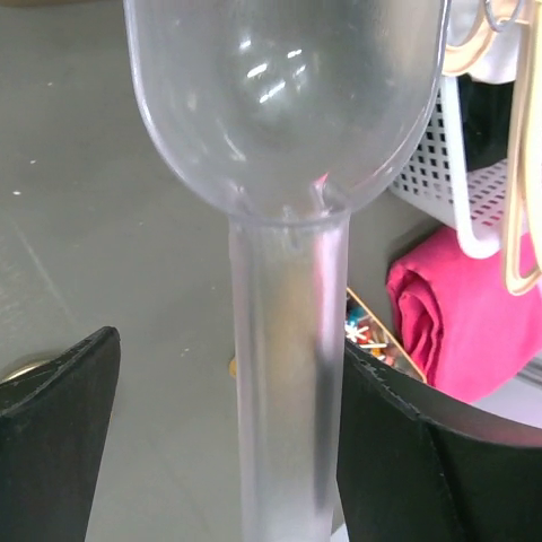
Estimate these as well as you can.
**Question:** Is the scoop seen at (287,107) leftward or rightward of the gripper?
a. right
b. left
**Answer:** a.

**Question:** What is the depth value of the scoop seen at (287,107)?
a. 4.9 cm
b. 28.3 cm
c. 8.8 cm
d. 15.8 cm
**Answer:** c.

